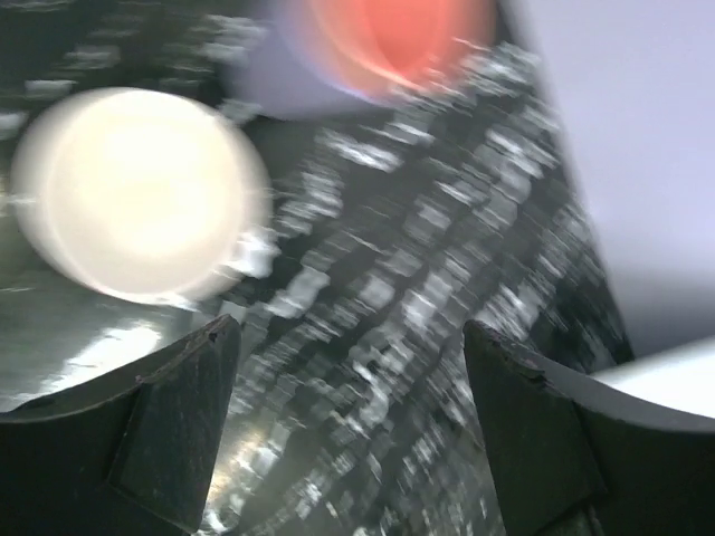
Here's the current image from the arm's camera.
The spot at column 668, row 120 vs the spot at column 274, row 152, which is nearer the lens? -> the spot at column 274, row 152
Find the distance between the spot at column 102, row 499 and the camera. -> 7 centimeters
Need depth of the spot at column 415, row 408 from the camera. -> 46 centimeters
